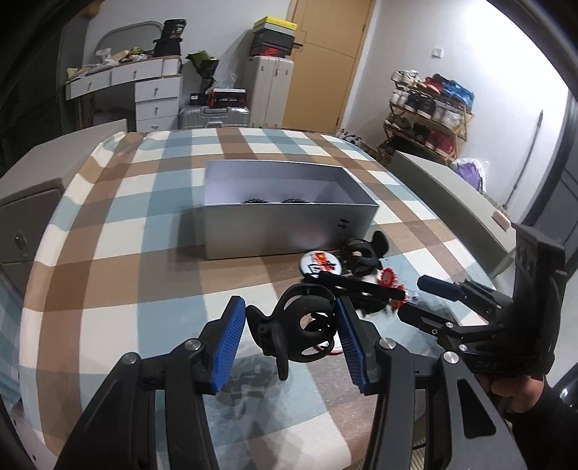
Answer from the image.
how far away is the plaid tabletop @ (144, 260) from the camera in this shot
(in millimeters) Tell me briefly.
The plaid tabletop @ (144, 260) is at a depth of 193 mm.
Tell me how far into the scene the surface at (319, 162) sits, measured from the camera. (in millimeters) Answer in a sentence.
From the lens, the surface at (319, 162) is about 464 mm away.
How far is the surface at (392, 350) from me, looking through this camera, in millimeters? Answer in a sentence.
The surface at (392, 350) has a depth from the camera of 68 mm.
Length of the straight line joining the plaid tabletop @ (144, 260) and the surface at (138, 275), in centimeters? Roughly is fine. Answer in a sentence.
The direct distance between the plaid tabletop @ (144, 260) and the surface at (138, 275) works out to 2 cm.
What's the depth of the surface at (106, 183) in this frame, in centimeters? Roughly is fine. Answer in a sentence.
Along the camera's viewing axis, the surface at (106, 183) is 28 cm out.
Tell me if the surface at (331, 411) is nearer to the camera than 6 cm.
No
